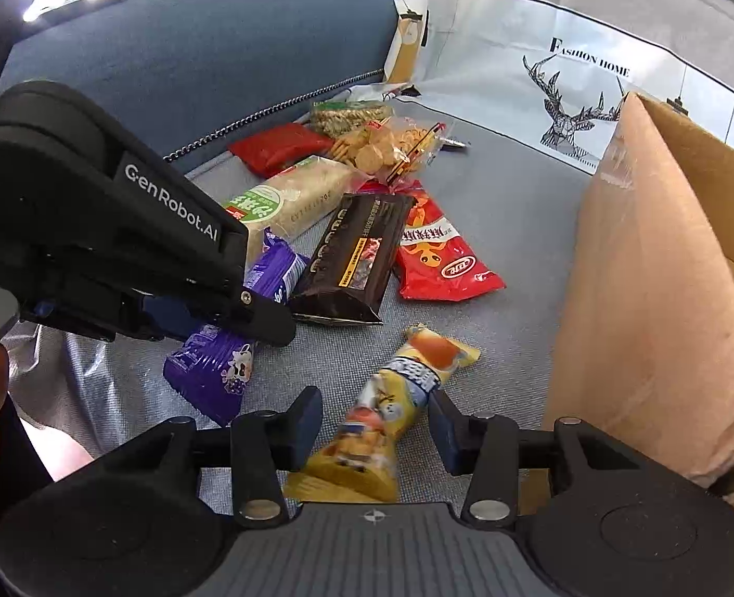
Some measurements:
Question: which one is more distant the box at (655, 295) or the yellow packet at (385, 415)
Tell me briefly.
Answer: The yellow packet, it's more distant.

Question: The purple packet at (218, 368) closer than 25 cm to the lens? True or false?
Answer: true

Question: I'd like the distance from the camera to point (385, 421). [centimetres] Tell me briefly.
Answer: Maybe 13.2 cm.

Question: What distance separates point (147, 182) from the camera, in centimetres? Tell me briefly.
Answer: 8.1 cm, roughly.

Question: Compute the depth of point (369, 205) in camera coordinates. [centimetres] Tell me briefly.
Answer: Approximately 24.3 cm.

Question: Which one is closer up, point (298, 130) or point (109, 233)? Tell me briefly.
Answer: Going with point (109, 233).

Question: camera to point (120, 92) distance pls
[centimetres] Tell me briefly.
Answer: Maybe 19.3 cm.

